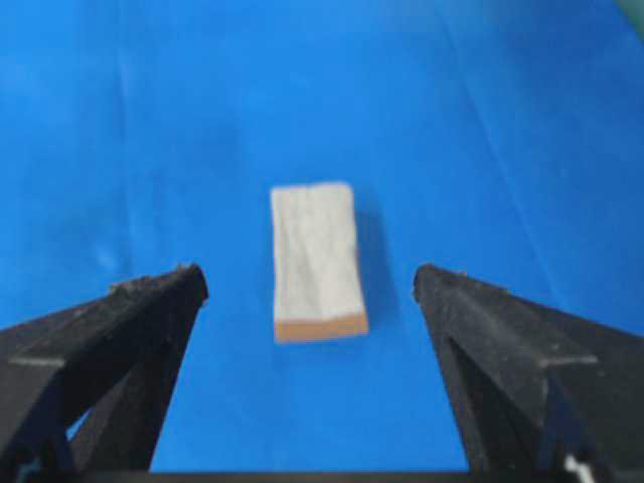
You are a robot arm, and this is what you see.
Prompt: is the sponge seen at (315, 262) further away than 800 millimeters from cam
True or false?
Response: false

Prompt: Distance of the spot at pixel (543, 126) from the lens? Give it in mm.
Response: 499

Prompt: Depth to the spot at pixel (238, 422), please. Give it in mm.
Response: 396

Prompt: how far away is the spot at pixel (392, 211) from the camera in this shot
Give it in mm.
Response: 470

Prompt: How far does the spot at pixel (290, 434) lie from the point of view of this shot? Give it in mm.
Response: 389

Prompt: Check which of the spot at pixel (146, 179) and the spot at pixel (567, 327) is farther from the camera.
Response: spot at pixel (146, 179)

